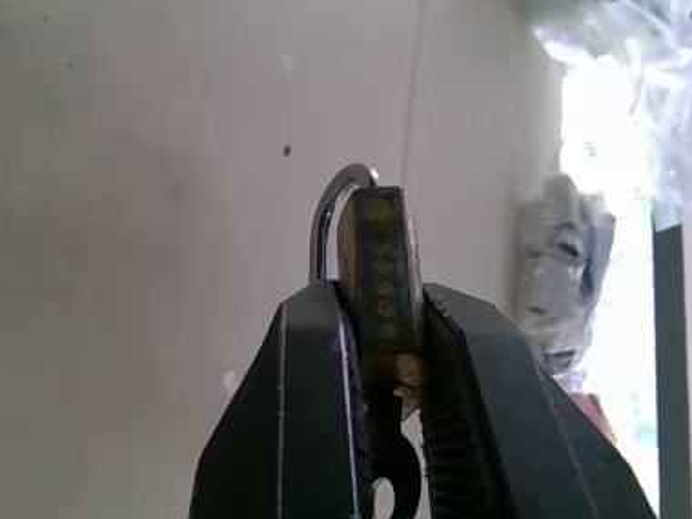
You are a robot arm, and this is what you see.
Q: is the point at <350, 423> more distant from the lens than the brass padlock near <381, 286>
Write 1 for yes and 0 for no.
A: 0
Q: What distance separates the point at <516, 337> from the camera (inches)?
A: Around 3.2 in
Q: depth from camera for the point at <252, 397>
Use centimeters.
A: Around 7.1 cm
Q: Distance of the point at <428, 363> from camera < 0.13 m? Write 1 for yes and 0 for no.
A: 1
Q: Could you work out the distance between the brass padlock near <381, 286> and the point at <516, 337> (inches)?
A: Around 0.7 in
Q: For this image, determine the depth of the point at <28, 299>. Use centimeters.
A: Around 12.6 cm
